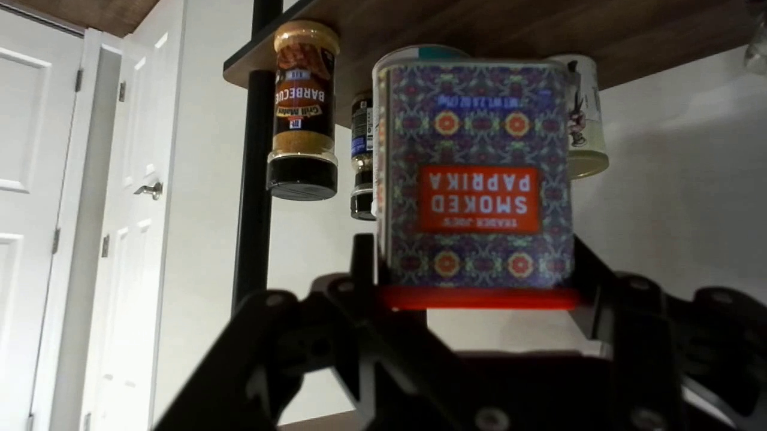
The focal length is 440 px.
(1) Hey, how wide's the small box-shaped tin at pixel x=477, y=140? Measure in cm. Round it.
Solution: roughly 6 cm
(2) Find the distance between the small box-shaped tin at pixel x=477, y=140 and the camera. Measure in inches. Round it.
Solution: The depth is 5 in.
